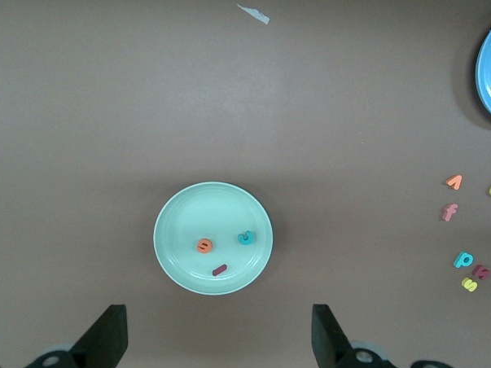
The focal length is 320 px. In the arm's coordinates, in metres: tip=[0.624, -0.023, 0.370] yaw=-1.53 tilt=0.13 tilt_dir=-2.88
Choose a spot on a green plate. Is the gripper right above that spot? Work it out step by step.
Green plate: at (177, 238)
Going straight down, the gripper lands at: (227, 183)
Error right in the picture ≈ -0.090 m
Error up in the picture ≈ -0.095 m
Picture right, in the arm's axes = (cos(yaw), sin(yaw)) = (cos(-1.53), sin(-1.53)) = (0.041, -0.999)
Picture up, in the arm's axes = (-sin(yaw), cos(yaw)) = (0.999, 0.041)
Move = error right · picture right + error up · picture up = -0.090 · (0.041, -0.999) + (-0.095) · (0.999, 0.041) = (-0.099, 0.086) m
Target = tip + move = (0.624, -0.023) + (-0.099, 0.086) = (0.525, 0.063) m
Distance to move = √((-0.099)² + 0.086²) = 0.131 m
Lined up (within 0.02 m)? 0.131 ≥ 0.02, so no
